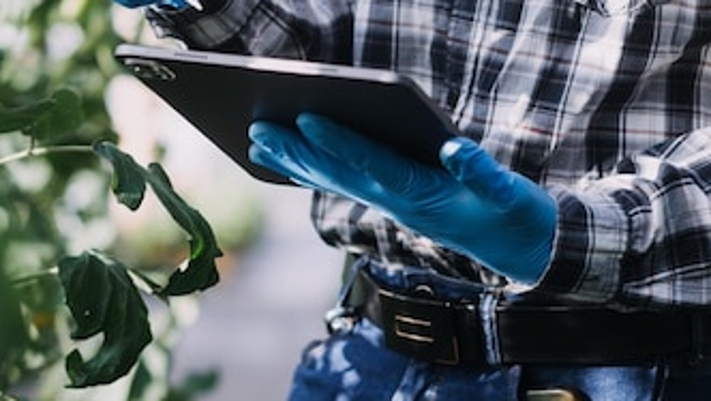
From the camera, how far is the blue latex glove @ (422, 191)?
1.72 m
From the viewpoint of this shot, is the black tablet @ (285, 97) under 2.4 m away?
yes
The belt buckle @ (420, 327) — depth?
1.88 m
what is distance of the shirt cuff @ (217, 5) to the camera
1.93 m
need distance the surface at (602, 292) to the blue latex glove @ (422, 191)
0.15 m
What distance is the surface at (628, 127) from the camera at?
1.86 m
